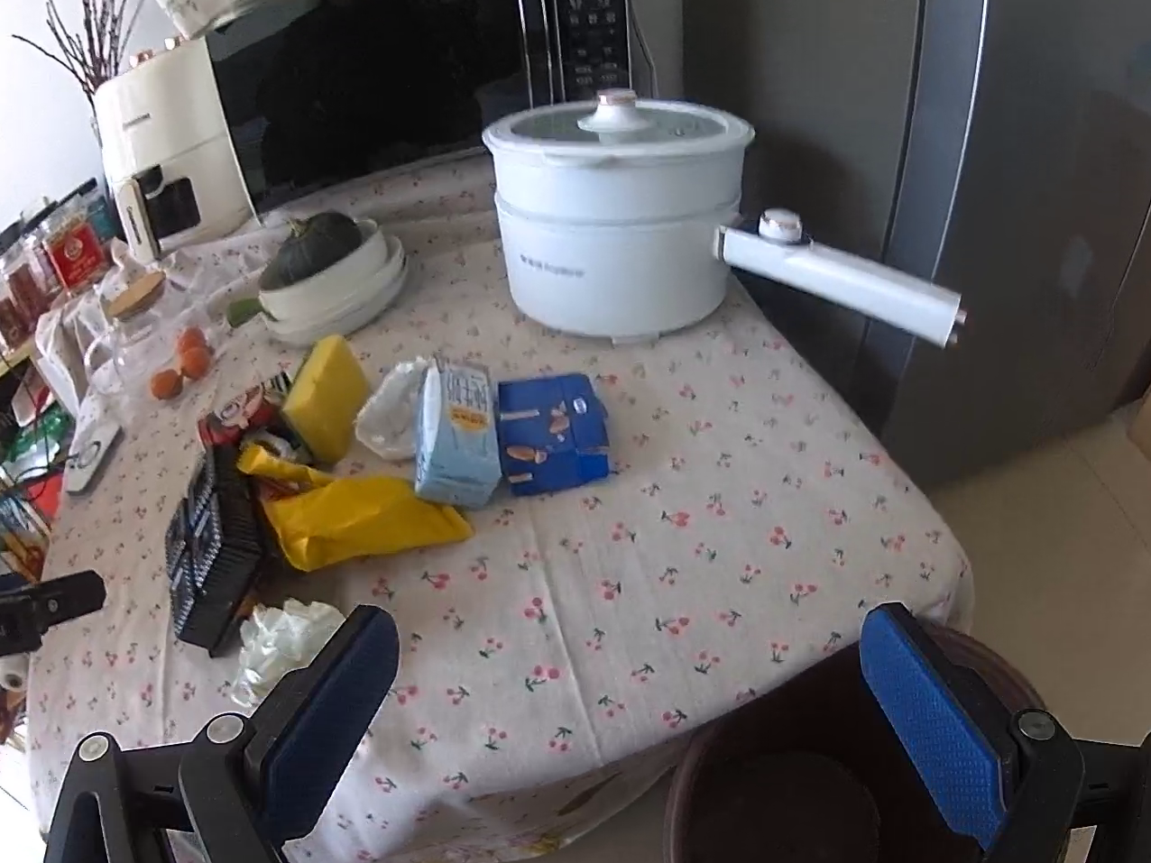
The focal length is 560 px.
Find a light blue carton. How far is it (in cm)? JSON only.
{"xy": [459, 469], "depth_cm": 32.7}
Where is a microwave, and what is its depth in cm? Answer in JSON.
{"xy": [354, 74], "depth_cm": 42.0}
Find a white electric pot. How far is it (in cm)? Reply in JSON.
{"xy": [620, 197], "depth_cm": 37.8}
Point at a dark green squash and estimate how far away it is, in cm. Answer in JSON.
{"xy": [329, 237], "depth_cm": 47.1}
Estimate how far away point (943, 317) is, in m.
0.35
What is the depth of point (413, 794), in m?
0.23
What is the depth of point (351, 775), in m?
0.23
